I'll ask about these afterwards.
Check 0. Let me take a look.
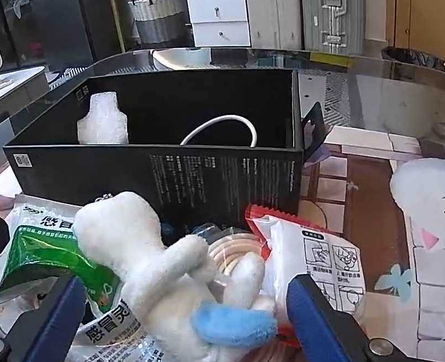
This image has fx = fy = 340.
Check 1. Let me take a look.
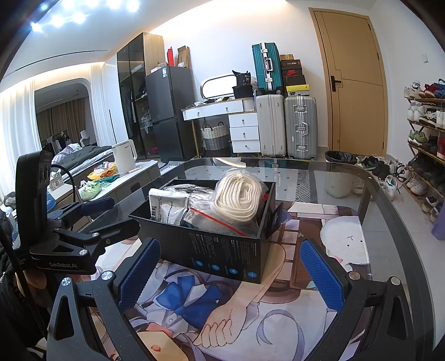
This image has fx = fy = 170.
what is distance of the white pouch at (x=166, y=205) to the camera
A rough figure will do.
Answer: 9 inches
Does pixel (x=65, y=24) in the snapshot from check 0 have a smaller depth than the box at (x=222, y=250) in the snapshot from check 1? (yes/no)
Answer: no
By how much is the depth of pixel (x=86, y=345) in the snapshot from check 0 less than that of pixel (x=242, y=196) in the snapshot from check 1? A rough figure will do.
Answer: 3 inches
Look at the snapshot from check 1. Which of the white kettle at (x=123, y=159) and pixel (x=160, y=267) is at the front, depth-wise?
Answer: pixel (x=160, y=267)
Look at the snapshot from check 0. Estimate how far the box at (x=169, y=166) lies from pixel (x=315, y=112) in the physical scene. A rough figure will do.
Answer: 4 inches
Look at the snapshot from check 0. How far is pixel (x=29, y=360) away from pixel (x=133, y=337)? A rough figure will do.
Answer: 3 inches
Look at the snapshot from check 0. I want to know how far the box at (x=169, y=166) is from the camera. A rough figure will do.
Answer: 6 inches
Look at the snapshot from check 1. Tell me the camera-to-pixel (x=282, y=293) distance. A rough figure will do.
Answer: 6 inches
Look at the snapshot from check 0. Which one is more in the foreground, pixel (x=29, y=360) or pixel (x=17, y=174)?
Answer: pixel (x=29, y=360)
